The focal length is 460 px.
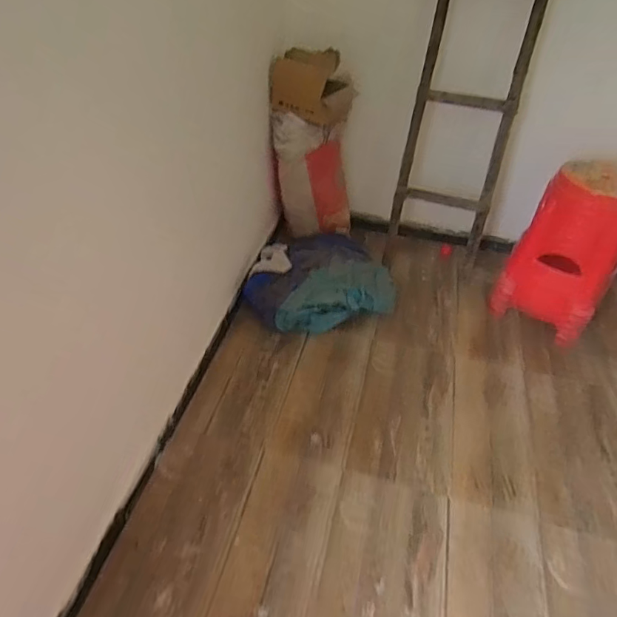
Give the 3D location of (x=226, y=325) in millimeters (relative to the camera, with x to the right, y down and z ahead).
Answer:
(-317, 67, 1767)

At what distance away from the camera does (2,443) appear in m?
1.016

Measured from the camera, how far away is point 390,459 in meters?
1.404

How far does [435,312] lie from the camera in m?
1.852

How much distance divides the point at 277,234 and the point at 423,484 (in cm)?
125.2

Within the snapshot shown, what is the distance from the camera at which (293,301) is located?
171.6 centimetres

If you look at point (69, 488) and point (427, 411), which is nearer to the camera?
point (69, 488)

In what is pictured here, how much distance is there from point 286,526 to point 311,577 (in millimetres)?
141

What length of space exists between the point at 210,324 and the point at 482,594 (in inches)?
44.53

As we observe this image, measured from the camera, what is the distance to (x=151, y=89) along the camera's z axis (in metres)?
1.261

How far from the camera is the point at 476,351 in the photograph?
5.642ft

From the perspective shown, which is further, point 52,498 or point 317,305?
point 317,305

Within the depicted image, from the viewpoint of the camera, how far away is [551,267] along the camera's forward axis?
5.390ft

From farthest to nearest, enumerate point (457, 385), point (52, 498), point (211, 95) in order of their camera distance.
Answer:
point (457, 385) > point (211, 95) > point (52, 498)

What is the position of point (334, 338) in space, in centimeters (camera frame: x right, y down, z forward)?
(9.8, 11.5, 175.1)

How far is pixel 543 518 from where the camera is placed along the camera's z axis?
128.7 cm

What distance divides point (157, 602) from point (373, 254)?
1.541 meters

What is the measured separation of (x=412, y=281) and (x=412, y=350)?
368 mm

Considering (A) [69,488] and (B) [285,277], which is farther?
(B) [285,277]

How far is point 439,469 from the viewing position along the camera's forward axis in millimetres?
1390

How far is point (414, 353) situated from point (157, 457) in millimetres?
958

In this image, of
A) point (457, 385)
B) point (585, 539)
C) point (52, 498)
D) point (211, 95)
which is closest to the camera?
point (52, 498)

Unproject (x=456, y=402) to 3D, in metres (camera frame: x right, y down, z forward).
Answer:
(0.508, 0.323, 1.562)
